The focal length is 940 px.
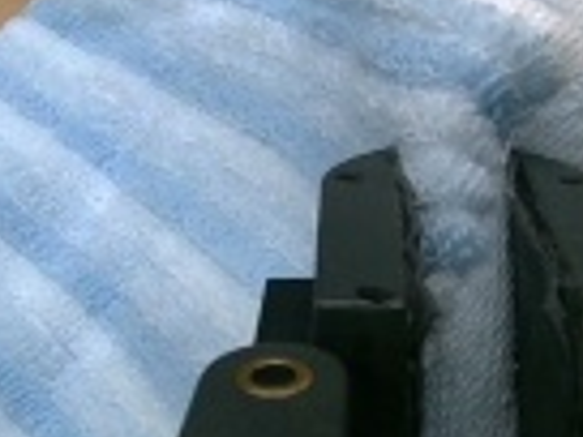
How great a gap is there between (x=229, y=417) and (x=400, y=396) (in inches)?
0.74

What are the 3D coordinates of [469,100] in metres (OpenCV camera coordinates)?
(0.025, -0.017, 0.128)

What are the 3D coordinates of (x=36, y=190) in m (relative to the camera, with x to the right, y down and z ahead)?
(-0.039, -0.005, 0.149)

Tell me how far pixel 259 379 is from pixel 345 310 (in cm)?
1.1

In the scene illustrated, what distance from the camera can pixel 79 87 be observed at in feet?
0.545

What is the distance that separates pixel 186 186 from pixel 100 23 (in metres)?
0.046

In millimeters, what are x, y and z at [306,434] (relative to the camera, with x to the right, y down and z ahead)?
(1, 15, 65)

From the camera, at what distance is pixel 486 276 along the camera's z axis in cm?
10.3

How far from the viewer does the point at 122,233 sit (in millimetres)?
141

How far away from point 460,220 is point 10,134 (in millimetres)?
84

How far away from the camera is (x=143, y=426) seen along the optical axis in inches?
4.49

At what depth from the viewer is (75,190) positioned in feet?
0.488

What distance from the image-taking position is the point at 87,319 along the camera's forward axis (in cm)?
13.0

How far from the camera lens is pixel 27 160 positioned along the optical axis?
0.505 ft

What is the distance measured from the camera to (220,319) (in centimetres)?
12.5

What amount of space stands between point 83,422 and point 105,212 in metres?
0.038

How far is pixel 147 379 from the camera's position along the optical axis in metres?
0.120

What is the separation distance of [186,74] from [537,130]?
0.065 meters
